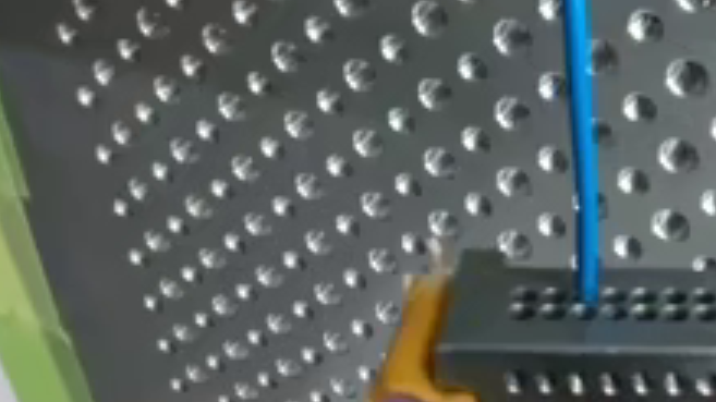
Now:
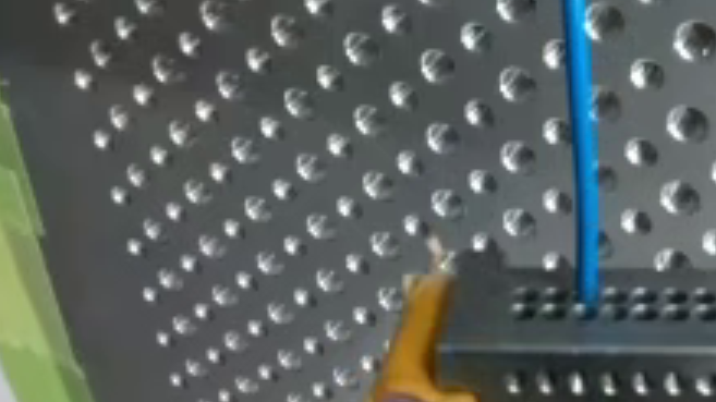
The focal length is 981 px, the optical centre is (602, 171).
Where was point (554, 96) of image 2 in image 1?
[549, 50]
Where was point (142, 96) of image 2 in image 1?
[126, 50]
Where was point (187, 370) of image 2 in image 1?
[175, 335]
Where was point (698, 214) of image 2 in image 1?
[696, 172]
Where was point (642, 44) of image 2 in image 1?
out of view
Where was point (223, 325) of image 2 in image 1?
[211, 288]
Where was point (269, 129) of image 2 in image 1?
[257, 84]
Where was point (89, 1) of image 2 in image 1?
out of view
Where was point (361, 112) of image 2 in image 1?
[351, 67]
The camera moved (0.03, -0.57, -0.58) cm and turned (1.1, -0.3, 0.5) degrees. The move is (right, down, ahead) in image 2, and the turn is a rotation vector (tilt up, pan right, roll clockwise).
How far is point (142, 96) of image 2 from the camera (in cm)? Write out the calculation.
Same point in image 1: (126, 50)
Lens distortion: small
With the camera's turn undone = (126, 50) rotated by (-1.1, 0.3, -0.5) degrees = (132, 73)
Disparity in y = 73 - 96 = -23 px
Pixels from centre = 73 - 171 = -98 px
Depth = (focal length · move down - pixels from centre · move ahead) / disparity = (981 · (-0.57) - (-98) · (-0.58)) / (-23) = (-559.17 - 56.84) / (-23) = -616.01 / (-23) = 26.8 cm
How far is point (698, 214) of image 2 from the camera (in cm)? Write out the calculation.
Same point in image 1: (696, 172)
Lens distortion: small
With the camera's turn undone = (696, 172) rotated by (-1.1, 0.3, -0.5) degrees = (701, 190)
Disparity in y = 190 - 214 = -24 px
Pixels from centre = 190 - 171 = 19 px
Depth = (focal length · move down - pixels from centre · move ahead) / disparity = (981 · (-0.57) - 19 · (-0.58)) / (-24) = (-559.17 - (-11.02)) / (-24) = -548.15 / (-24) = 22.8 cm
